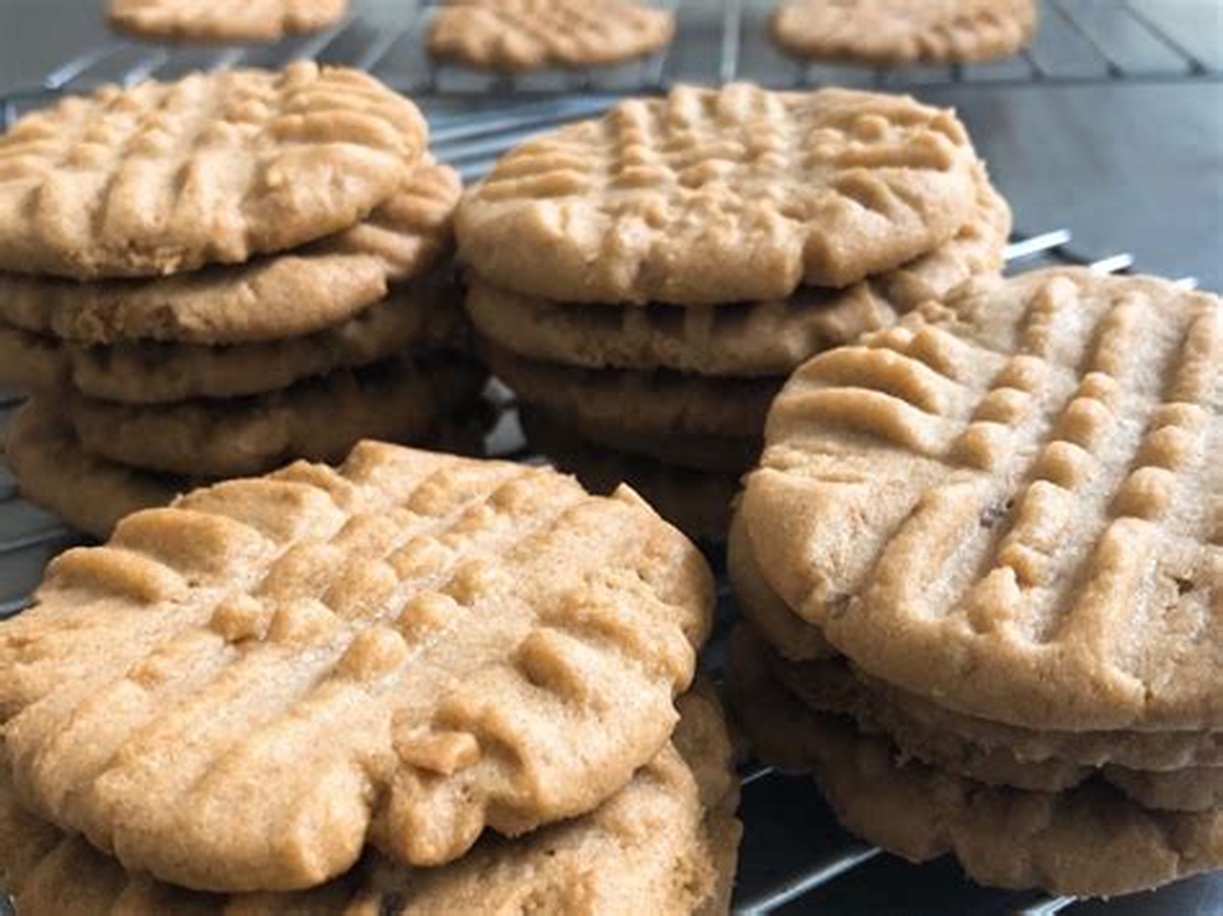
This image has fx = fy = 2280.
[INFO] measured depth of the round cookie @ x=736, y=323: 29 cm
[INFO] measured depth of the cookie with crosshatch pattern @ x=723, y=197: 30 cm
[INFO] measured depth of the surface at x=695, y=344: 29 cm
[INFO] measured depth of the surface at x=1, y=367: 31 cm
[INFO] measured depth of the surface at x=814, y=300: 30 cm
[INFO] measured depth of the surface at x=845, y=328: 30 cm
